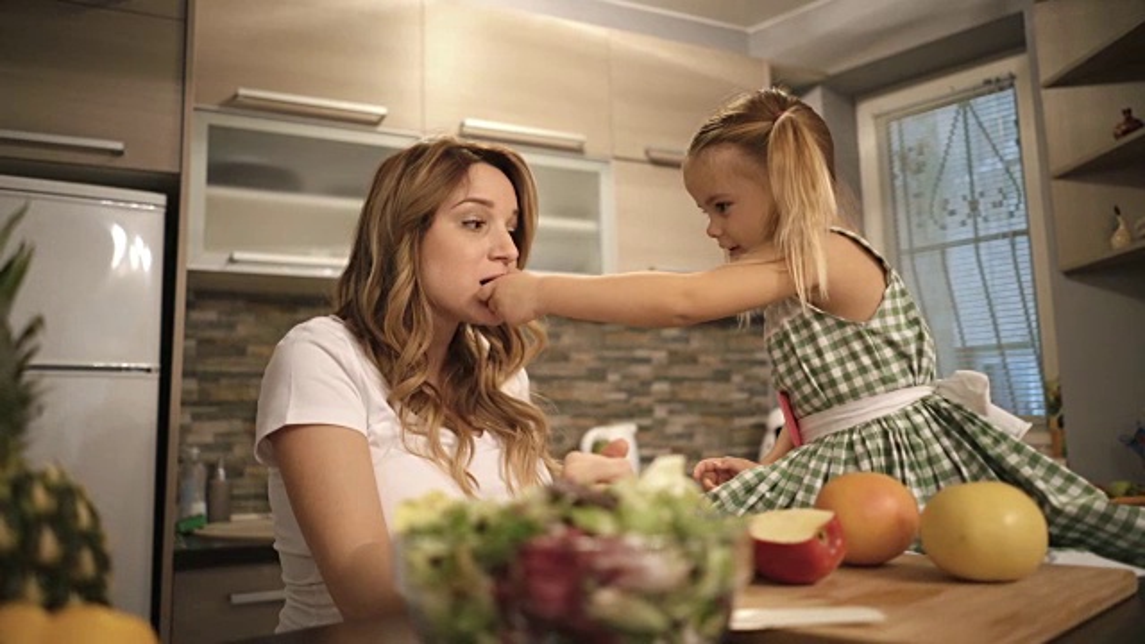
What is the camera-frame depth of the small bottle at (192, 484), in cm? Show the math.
Opposite edges: (192, 445), (191, 532)
Actual span across the line of sight ≈ 25.4 cm
Span in the image = √((192 - 191)² + (532 - 445)²) = 87 px
Focal length ≈ 970 px
Depth = focal length · actual span / span in the image = 970 · 25.4 / 87 = 283.2 cm
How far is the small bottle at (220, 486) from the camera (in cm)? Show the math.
Opposite edges: (219, 458), (218, 522)
Actual span across the line of sight ≈ 19.1 cm
Span in the image = √((219 - 218)² + (522 - 458)²) = 64 px
Depth = focal length · actual span / span in the image = 970 · 19.1 / 64 = 289.5 cm
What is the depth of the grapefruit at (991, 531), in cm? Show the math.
Opposite edges: (918, 531), (1048, 531)
Actual span across the line of sight ≈ 10.7 cm
Span in the image = 1048 - 918 = 130 px
Depth = focal length · actual span / span in the image = 970 · 10.7 / 130 = 79.8 cm
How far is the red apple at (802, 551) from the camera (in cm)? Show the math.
Opposite edges: (753, 547), (845, 548)
Actual span across the line of sight ≈ 7.5 cm
Span in the image = √((845 - 753)² + (548 - 547)²) = 92 px
Depth = focal length · actual span / span in the image = 970 · 7.5 / 92 = 79.1 cm
